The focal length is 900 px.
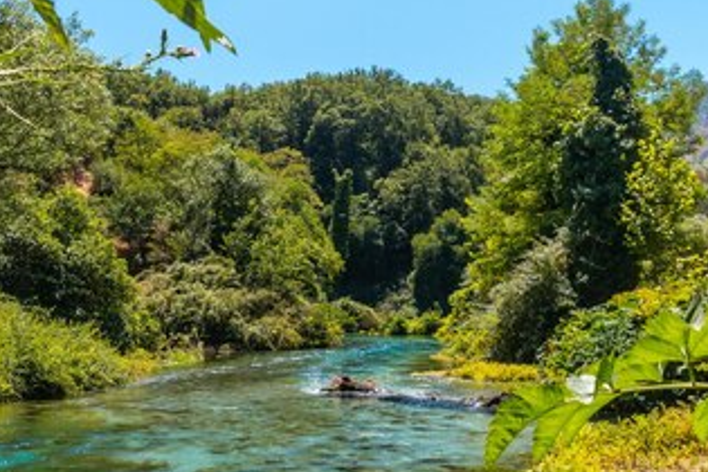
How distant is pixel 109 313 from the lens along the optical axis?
1078 inches

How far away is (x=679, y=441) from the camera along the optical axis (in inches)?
443

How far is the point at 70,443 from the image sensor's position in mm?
12763

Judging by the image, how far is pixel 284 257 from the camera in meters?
39.8

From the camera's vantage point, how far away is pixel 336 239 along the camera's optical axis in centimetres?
6906

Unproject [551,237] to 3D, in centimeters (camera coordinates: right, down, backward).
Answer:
(559, 8, -2642)

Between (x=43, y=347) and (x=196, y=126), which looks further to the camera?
(x=196, y=126)

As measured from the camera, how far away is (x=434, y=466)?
37.1 feet

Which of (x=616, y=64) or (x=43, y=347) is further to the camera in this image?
(x=616, y=64)

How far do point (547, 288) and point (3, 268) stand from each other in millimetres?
15306

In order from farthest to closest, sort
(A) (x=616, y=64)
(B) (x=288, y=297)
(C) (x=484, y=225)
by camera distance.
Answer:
(B) (x=288, y=297)
(C) (x=484, y=225)
(A) (x=616, y=64)

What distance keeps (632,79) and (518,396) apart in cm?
2550

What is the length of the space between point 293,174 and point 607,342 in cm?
6190

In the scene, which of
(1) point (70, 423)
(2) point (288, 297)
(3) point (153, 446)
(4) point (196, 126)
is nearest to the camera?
(3) point (153, 446)

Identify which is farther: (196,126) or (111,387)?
(196,126)

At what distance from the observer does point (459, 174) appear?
7566cm

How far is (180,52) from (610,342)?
47.2 ft

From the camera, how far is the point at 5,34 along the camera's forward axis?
7.25 meters

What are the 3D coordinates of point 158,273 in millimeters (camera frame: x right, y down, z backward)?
(-8071, 1526, -36478)

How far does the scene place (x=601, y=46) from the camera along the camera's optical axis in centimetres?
2490

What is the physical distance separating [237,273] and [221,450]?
25.6 meters

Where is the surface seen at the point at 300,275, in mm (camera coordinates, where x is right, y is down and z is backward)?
(-2518, 1835, -41328)

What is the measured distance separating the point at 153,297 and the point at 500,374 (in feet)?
52.8
